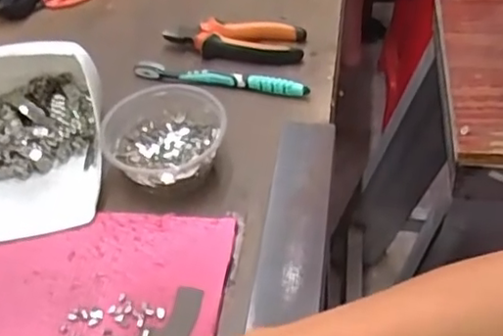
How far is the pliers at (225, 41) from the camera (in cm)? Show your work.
Opposite edges: (162, 35), (305, 43)
Real size parallel to the image plane ~ 15.4 cm
Size in pixels = sqrt((305 - 162)**2 + (43 - 35)**2) = 143 px
Focal length ~ 640 px
Depth = focal length * real size / size in pixels = 640 * 15.4 / 143 = 68.9 cm
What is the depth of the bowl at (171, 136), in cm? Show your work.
Opposite edges: (100, 135), (224, 135)
Real size parallel to the image plane ~ 10.9 cm
Size in pixels = 224 - 100 = 124 px
Depth = focal length * real size / size in pixels = 640 * 10.9 / 124 = 56.3 cm
